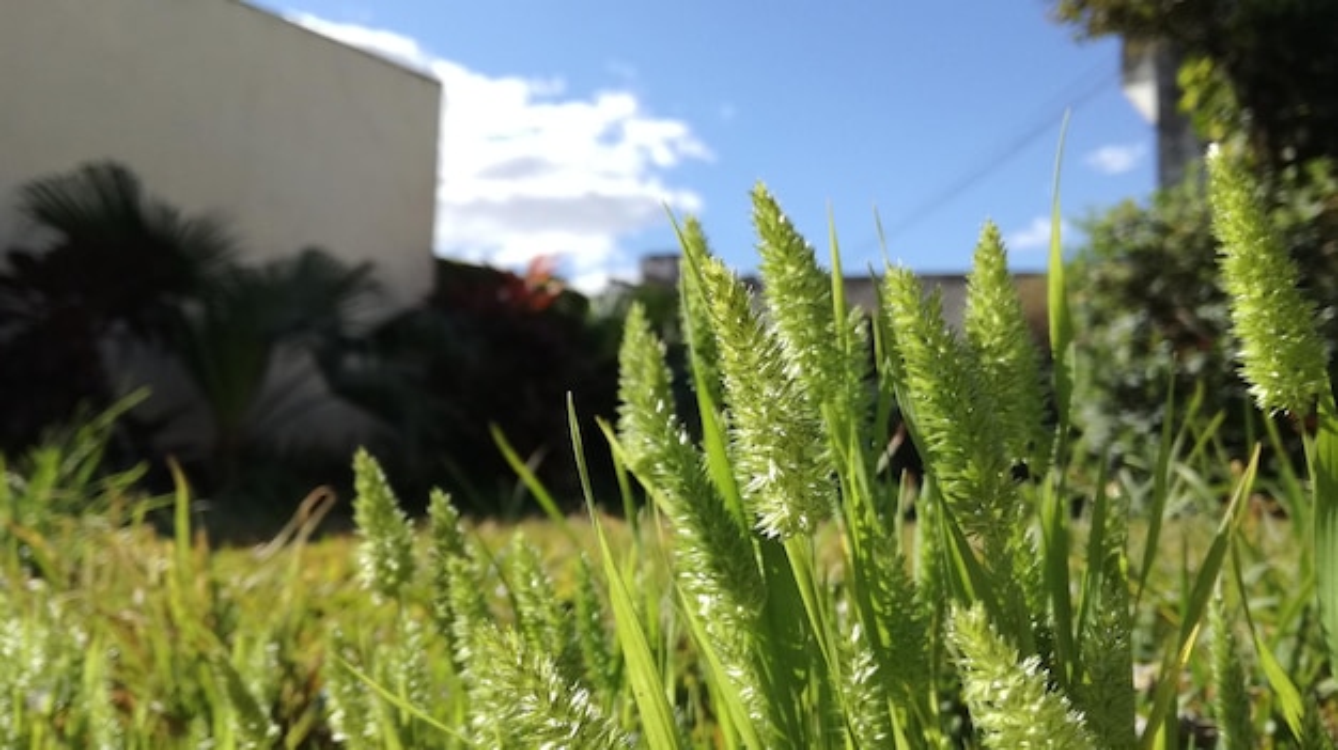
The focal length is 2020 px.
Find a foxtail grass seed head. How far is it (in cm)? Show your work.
Location: (680, 477)
Endpoints: (629, 313), (738, 610)
Size in the image = sqrt((738 - 629)^2 + (610 - 313)^2) = 316 px
Actual size: about 5.5 cm
Distance = focal length * actual size / size in the image = 2020 * 5.5 / 316 = 35.2 cm
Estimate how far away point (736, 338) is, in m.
0.346
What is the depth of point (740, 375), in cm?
34.6
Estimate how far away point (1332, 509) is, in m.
0.353
